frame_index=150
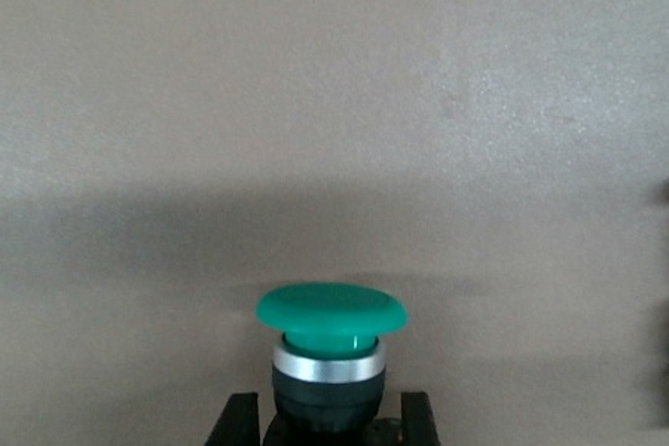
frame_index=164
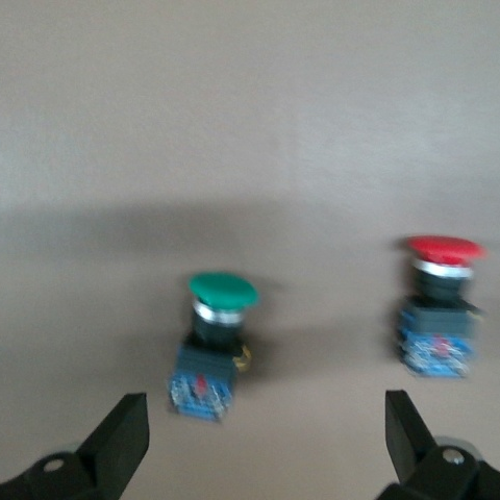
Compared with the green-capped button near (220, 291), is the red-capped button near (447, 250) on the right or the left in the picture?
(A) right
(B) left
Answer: A
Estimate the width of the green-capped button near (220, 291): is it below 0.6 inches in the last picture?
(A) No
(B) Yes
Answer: A
